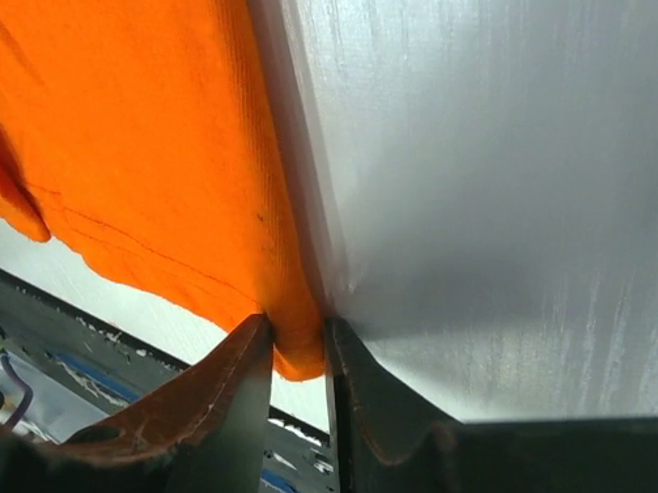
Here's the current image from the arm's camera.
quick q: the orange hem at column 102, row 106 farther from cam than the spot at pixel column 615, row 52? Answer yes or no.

yes

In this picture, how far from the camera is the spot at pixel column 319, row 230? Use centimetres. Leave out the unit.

12.8

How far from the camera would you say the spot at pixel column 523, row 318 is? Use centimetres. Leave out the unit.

10.9

